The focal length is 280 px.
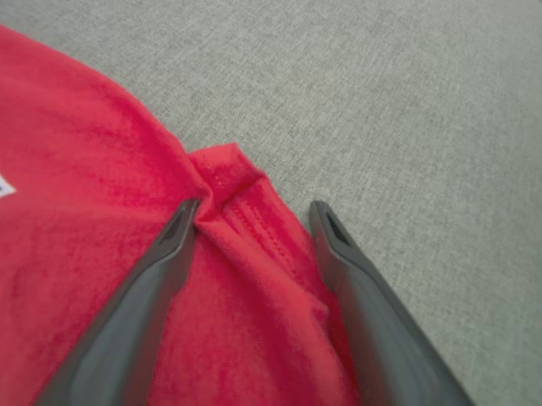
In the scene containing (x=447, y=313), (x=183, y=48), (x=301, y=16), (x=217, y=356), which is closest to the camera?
(x=217, y=356)

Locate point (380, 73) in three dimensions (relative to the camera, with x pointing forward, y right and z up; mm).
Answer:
(145, 57, 68)

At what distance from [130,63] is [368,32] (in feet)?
0.43

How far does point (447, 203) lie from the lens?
0.12 meters

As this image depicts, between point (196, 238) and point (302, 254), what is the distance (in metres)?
0.04

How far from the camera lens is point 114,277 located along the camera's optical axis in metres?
0.08

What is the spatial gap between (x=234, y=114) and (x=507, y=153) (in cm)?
14.1

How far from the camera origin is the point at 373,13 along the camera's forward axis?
166 millimetres

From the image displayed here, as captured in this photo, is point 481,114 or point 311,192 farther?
point 481,114

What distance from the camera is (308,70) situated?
0.439ft

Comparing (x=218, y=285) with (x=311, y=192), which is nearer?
(x=218, y=285)

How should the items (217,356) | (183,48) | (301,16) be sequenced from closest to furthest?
1. (217,356)
2. (183,48)
3. (301,16)

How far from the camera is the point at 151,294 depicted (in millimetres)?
66

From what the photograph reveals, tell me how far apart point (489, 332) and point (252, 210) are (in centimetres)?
9.9

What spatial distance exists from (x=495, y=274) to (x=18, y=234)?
17.5 centimetres

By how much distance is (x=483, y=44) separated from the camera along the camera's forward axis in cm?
18.1

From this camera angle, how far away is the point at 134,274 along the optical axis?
6.9cm

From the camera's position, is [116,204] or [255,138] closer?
[116,204]

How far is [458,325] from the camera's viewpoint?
0.10 m

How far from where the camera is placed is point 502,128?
0.504ft

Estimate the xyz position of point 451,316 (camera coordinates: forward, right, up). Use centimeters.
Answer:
(10.5, 6.5, -4.1)

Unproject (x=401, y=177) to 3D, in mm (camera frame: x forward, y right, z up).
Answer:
(121, 55, 11)

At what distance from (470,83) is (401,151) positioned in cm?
8.0
